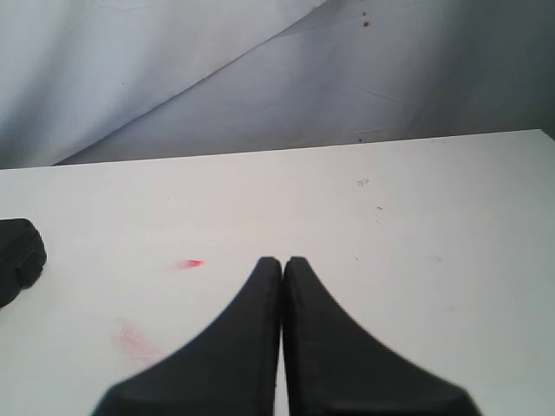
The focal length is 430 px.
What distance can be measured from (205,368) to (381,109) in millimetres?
933

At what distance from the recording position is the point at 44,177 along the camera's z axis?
70.5 centimetres

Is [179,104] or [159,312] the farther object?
[179,104]

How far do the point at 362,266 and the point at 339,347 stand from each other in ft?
1.212

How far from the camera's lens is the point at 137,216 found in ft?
1.854

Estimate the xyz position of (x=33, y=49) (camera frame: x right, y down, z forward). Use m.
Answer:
(-0.512, -0.298, 0.909)

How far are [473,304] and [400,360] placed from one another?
0.347 meters

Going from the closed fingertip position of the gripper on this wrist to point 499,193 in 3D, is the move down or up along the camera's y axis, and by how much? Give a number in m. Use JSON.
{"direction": "up", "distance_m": 0.030}

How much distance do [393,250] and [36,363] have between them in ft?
1.133

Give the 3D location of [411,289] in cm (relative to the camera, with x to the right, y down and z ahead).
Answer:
(12.4, 9.0, 39.5)

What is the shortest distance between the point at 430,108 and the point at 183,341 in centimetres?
76.3

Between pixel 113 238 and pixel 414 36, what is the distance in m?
0.685

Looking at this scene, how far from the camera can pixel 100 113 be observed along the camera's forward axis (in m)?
0.977

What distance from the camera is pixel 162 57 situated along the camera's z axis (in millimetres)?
908

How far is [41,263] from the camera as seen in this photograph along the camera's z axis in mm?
452

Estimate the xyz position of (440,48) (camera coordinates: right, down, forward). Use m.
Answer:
(0.329, -0.286, 0.867)

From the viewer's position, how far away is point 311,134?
98.1cm

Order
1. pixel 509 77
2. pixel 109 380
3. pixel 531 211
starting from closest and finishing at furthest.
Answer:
pixel 109 380 → pixel 531 211 → pixel 509 77

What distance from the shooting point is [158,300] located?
420 mm

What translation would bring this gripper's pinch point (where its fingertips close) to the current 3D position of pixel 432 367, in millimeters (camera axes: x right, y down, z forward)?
(115, 98, 203)

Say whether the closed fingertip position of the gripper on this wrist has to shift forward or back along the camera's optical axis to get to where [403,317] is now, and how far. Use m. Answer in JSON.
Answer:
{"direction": "forward", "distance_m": 0.246}

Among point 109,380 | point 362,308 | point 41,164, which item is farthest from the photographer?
point 41,164

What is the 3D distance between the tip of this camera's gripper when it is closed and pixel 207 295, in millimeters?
314

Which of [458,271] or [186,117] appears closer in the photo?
[458,271]

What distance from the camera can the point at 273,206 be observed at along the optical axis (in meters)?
0.547

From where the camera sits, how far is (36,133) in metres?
1.008

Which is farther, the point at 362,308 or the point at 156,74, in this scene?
the point at 156,74
